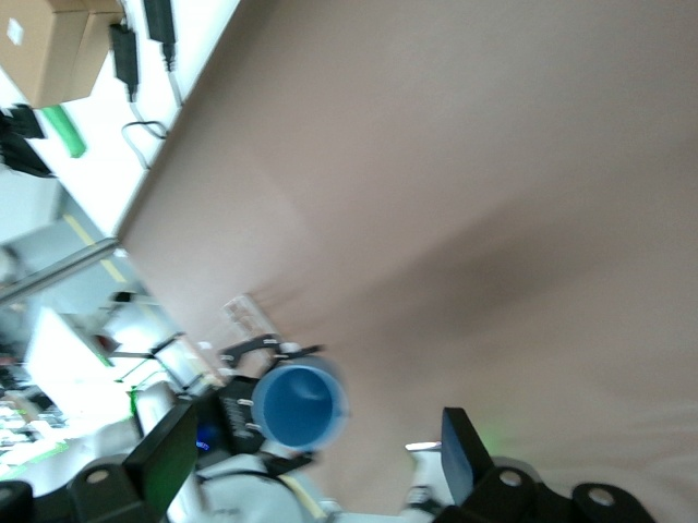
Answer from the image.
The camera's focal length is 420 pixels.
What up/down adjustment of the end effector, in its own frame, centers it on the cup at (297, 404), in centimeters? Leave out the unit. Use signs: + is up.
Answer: -9.7
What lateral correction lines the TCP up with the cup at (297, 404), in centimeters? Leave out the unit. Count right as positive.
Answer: -3.8
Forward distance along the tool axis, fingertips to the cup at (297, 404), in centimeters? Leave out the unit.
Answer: 21.6
